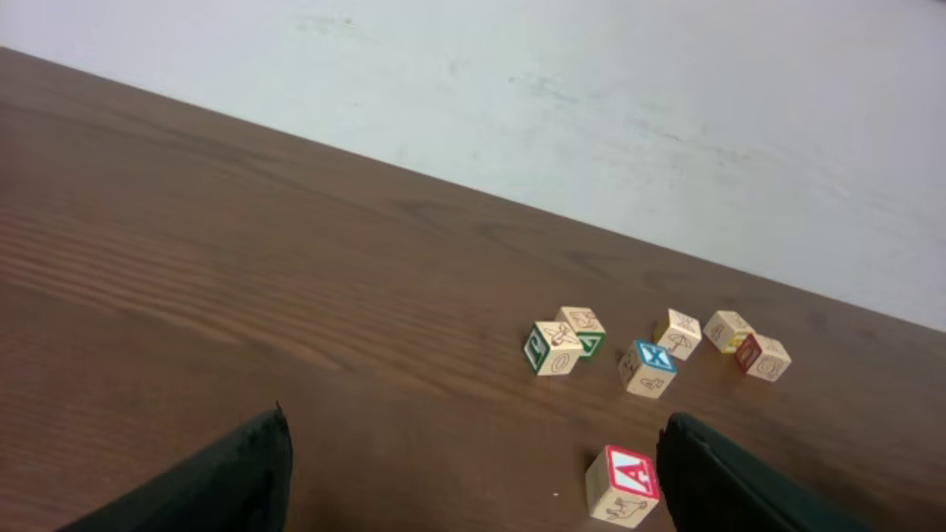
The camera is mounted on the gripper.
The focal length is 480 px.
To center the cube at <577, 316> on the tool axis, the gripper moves 82mm to the right and 136mm down.
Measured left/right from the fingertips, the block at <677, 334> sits 178mm to the right.
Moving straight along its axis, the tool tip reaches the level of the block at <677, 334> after 285mm.
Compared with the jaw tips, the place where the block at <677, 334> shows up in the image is higher.
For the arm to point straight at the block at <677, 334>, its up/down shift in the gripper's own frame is 169mm down.
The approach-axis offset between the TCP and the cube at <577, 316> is 262mm.
